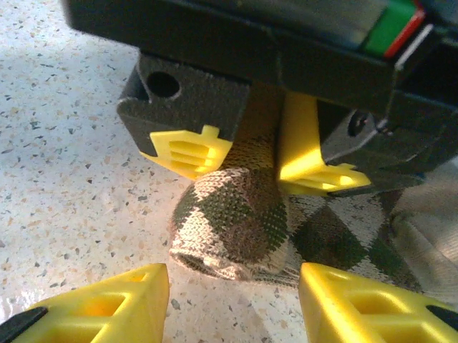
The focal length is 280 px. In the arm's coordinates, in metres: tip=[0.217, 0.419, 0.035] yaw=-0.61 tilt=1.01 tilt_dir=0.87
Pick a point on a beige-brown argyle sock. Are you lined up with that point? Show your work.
Beige-brown argyle sock: pixel (236, 214)
Going straight down, the gripper lands at: (234, 278)
Offset right in the picture ≈ -0.002 m
Offset up in the picture ≈ 0.015 m
Picture right, in the arm's axes = (cos(yaw), sin(yaw)) = (cos(-0.61), sin(-0.61)) = (0.820, -0.573)
Picture up, in the arm's axes = (-sin(yaw), cos(yaw)) = (0.573, 0.820)
Move = offset right * picture right + offset up * picture up = -0.002 * (0.820, -0.573) + 0.015 * (0.573, 0.820) = (0.007, 0.013) m
New position = tip + move = (0.217, 0.419) + (0.007, 0.013) = (0.224, 0.432) m
Distance to move = sqrt(0.007^2 + 0.013^2) = 0.015 m
Lined up (within 0.02 m)? 0.015 < 0.02, so yes
